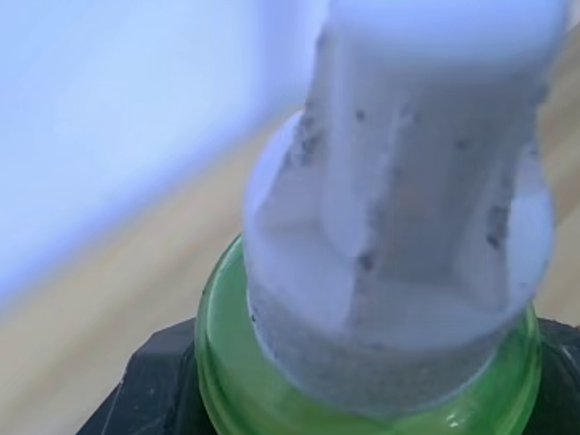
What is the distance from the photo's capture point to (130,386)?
2.82 inches

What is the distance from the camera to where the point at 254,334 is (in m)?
0.067

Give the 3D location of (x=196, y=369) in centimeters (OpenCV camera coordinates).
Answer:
(-1.1, 1.8, 7.5)

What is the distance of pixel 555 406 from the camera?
71 millimetres

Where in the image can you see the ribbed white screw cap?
(412, 187)

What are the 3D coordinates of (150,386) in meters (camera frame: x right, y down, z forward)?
(-0.016, 0.019, 0.071)

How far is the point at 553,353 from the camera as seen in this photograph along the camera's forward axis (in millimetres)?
73

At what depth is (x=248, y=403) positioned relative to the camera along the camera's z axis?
0.222 feet

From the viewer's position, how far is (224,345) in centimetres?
7.0

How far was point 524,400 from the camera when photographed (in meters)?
0.070

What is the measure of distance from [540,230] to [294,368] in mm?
27

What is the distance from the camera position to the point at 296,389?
0.215 feet
